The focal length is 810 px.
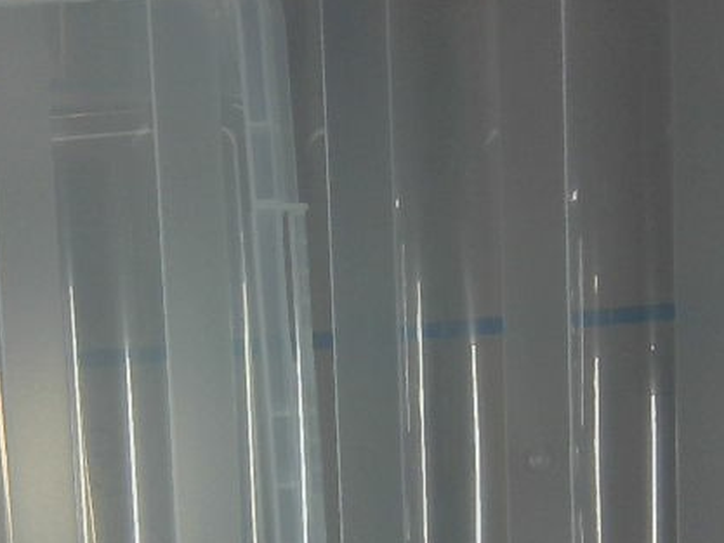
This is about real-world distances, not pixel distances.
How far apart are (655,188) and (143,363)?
0.32 meters

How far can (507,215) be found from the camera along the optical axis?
475 millimetres

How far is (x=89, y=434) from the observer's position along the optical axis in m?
0.47

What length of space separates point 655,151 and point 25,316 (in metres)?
0.38

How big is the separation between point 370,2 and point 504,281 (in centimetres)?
17.8

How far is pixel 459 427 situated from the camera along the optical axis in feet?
1.56

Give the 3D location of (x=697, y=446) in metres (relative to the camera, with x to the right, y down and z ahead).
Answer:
(0.200, 0.105, 0.474)

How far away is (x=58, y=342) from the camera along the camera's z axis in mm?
471

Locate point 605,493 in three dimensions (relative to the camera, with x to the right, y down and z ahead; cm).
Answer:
(14.6, 13.3, 47.4)

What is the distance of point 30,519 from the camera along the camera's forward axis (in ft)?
1.55

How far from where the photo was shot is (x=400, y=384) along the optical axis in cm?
47.6

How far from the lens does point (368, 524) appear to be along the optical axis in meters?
0.47

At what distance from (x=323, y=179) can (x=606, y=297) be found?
180 millimetres

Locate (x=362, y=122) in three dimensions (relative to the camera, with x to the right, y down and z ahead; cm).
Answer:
(0.0, -8.6, 47.5)

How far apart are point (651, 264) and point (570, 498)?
0.484ft

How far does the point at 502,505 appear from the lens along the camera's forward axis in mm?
475

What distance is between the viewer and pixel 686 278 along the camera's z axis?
47.4cm

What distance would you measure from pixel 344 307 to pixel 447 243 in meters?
0.07
